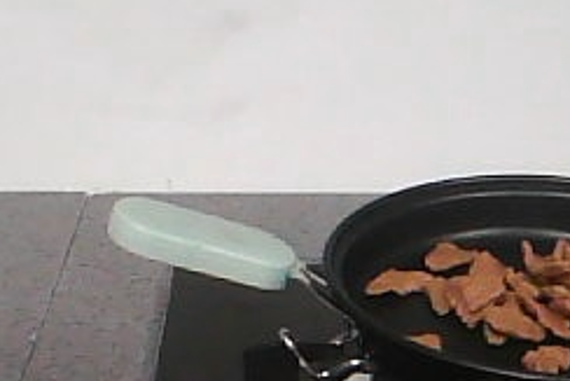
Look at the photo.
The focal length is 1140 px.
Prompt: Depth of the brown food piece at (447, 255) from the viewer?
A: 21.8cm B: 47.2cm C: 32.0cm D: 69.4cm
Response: B: 47.2cm

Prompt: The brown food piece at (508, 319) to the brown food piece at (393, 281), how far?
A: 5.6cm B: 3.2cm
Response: A: 5.6cm

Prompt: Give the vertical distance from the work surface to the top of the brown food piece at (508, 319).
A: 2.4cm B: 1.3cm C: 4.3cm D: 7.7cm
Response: D: 7.7cm

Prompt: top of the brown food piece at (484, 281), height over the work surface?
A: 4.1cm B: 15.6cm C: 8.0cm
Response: C: 8.0cm

